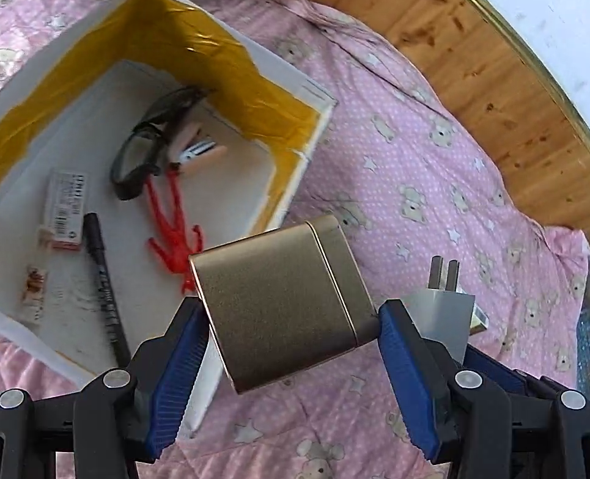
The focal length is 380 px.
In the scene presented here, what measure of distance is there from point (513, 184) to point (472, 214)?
0.543 feet

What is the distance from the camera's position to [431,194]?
54.0 centimetres

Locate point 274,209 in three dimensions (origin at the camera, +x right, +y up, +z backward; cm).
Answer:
(-1.5, 2.2, -27.4)

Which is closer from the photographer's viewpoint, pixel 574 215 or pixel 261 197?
pixel 261 197

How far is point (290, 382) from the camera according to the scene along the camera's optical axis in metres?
0.344

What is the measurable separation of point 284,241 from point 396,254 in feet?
1.213

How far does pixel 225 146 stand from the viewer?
0.390 m

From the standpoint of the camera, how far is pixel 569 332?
0.626 metres

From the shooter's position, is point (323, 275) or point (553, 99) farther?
point (553, 99)

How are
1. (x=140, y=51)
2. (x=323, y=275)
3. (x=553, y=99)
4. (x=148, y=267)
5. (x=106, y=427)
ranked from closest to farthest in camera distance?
(x=106, y=427)
(x=323, y=275)
(x=148, y=267)
(x=140, y=51)
(x=553, y=99)

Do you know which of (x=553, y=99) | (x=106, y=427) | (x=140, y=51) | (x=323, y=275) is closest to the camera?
(x=106, y=427)

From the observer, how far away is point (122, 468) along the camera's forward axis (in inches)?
1.99

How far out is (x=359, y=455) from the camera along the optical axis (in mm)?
345

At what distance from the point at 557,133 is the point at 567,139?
0.079 ft

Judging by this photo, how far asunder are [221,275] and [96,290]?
0.741 feet

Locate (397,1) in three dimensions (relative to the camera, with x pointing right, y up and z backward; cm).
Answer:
(15.7, 35.6, -46.8)

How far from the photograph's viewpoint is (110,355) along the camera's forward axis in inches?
10.71

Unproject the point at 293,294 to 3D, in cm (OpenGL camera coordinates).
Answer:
(0.0, -1.7, -11.6)

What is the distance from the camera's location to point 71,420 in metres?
0.064

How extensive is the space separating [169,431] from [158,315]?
24.7cm

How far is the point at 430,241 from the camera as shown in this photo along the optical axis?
50.7 cm

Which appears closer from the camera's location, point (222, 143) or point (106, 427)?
point (106, 427)

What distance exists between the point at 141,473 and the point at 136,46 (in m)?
0.414
